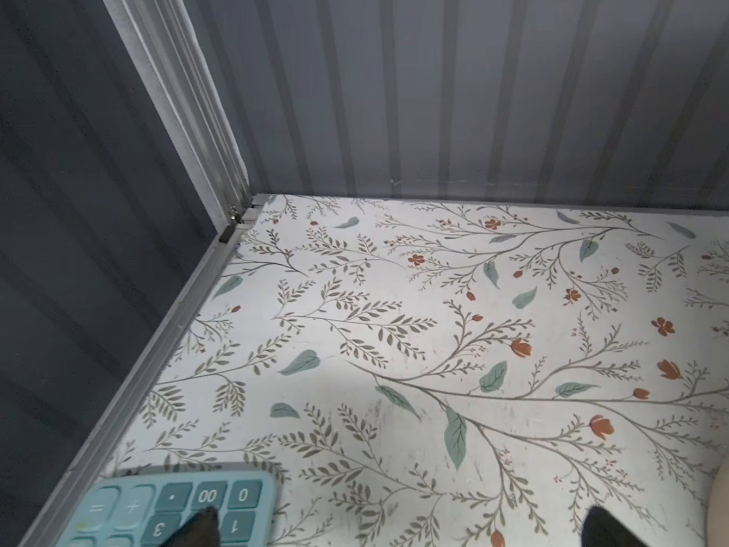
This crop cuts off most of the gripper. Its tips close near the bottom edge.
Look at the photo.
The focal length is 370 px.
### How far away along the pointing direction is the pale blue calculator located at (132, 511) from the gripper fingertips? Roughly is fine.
85 millimetres

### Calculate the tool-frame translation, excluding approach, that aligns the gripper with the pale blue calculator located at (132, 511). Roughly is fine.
Left by 154 millimetres and down by 101 millimetres

